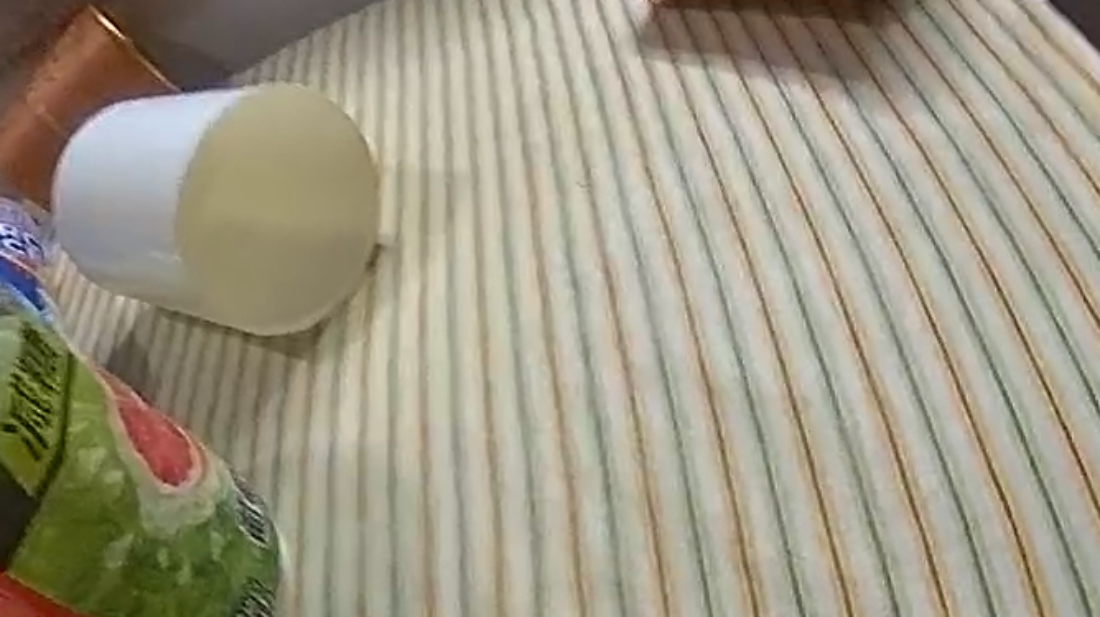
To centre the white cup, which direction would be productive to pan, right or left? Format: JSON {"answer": "left"}
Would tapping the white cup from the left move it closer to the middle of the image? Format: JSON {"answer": "yes"}
